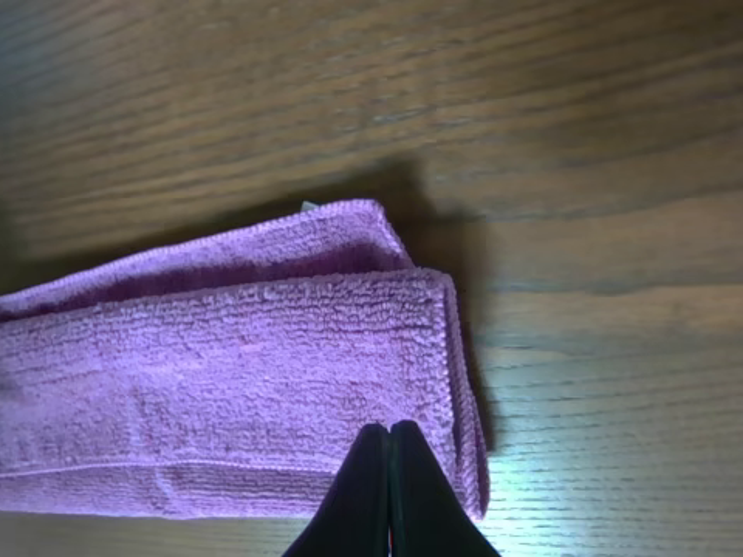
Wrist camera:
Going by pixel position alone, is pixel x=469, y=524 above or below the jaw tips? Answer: In the frame, pixel x=469, y=524 is below the jaw tips.
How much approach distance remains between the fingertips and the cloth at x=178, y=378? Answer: Looks like 9.3cm.
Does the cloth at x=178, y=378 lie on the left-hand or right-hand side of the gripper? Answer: left
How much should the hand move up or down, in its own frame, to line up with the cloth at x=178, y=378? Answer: Move 4.9cm down.
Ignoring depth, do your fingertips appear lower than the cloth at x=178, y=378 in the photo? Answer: Yes.
